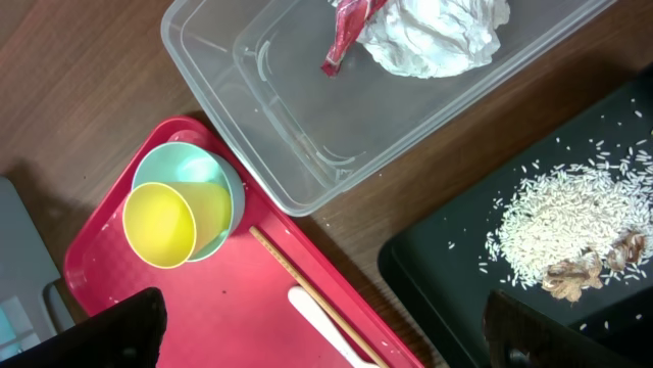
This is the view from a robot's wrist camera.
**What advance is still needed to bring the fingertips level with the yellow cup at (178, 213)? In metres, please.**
Around 0.201 m

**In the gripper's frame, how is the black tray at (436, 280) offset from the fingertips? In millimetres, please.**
Right by 107 mm, down by 144 mm, forward by 178 mm

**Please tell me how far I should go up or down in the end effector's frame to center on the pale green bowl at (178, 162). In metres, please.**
Down by 0.053 m

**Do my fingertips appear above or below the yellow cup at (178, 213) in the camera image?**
Below

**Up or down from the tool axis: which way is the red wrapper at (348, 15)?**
Up

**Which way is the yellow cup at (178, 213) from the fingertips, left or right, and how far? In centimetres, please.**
Left by 13.9 cm

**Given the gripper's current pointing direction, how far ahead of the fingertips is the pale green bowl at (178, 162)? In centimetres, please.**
Around 25.3 cm

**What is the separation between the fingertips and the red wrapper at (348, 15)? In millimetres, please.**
Around 260 mm

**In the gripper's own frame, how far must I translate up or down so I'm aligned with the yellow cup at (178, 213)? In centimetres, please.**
Down by 8.5 cm

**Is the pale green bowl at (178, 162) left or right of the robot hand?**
Left

